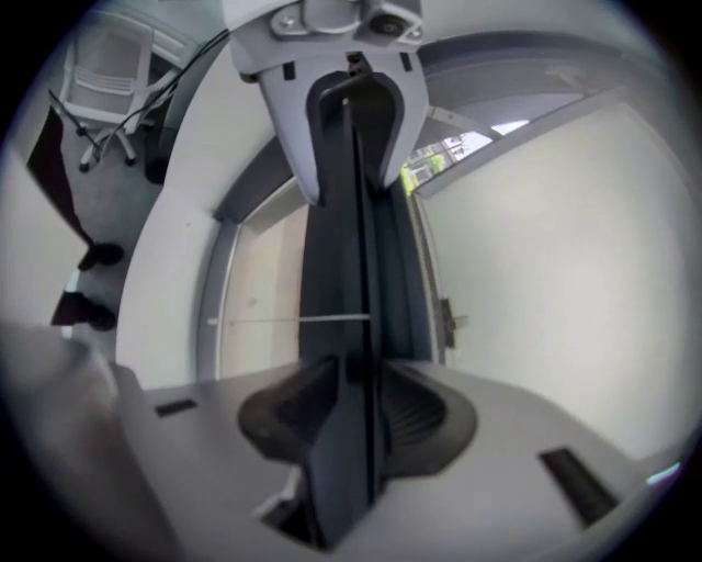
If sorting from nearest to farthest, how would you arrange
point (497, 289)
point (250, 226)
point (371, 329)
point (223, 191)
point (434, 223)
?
point (371, 329) < point (497, 289) < point (434, 223) < point (223, 191) < point (250, 226)

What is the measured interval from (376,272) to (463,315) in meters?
0.332

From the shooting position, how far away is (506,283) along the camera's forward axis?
0.920ft

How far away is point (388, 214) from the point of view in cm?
13.6

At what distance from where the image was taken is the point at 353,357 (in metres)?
0.117

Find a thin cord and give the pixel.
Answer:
(295, 319)

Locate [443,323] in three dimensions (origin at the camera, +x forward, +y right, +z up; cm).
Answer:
(34.1, 20.4, -10.7)

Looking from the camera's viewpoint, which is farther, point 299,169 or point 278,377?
point 299,169

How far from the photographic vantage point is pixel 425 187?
445mm

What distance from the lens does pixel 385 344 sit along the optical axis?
11.4cm

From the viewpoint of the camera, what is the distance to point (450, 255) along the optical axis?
0.395 meters

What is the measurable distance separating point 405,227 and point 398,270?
1.39 inches

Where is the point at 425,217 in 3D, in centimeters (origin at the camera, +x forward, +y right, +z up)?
(44.9, 20.8, 17.1)

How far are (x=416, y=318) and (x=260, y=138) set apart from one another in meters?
0.561

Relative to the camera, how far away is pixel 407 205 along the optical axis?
13.0cm

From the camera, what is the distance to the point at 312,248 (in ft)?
0.584

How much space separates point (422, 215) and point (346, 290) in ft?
1.386

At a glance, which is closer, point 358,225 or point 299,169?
point 299,169
